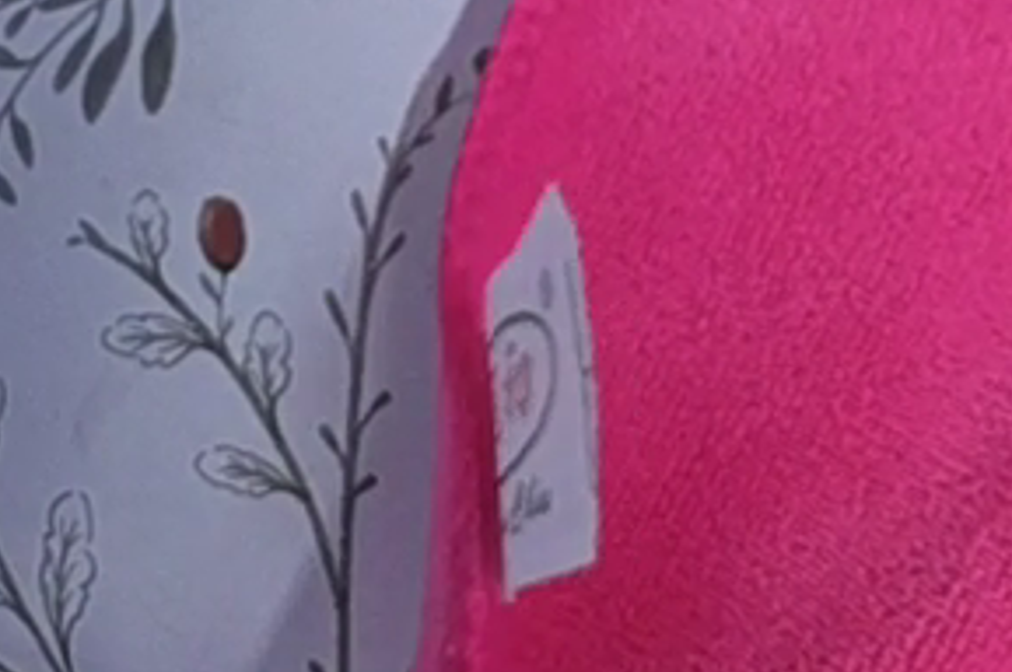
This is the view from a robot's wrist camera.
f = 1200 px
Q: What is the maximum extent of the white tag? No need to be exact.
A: Approximately 35 mm.
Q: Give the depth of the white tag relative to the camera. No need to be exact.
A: Approximately 115 mm.
